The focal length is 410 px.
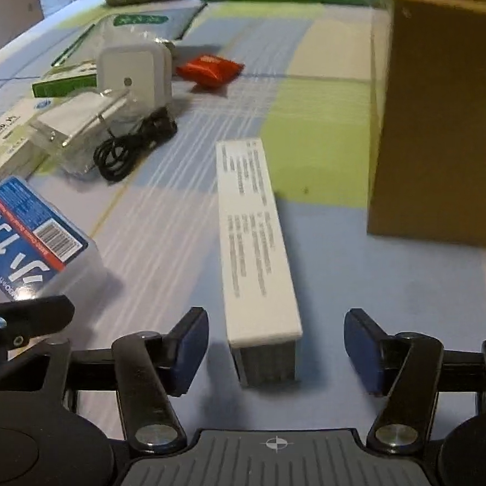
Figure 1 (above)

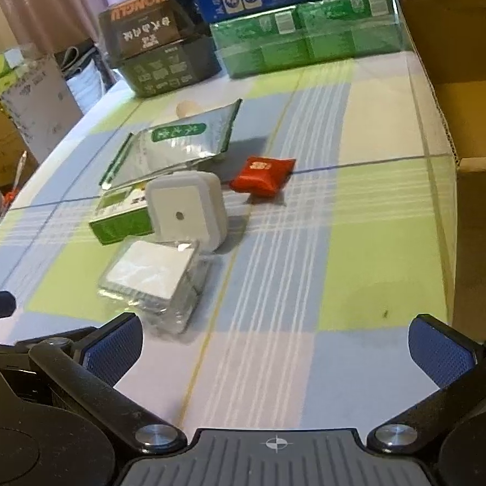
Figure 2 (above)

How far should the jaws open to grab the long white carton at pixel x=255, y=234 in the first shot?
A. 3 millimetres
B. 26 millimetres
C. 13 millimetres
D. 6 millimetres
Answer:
B
